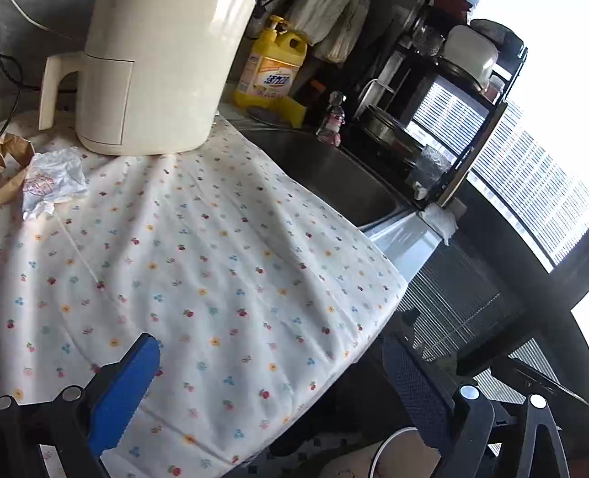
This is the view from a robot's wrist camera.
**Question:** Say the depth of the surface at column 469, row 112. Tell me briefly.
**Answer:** About 68.9cm from the camera.

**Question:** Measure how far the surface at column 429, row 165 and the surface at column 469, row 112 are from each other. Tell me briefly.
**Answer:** approx 33.4cm

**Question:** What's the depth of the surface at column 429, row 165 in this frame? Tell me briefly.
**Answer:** I'd say 59.9cm.

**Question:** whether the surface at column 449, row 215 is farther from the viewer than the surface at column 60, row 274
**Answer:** Yes

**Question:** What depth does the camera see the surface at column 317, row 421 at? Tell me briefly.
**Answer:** It's 104.6cm away.

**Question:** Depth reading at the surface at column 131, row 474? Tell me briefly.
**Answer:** Around 10.2cm.

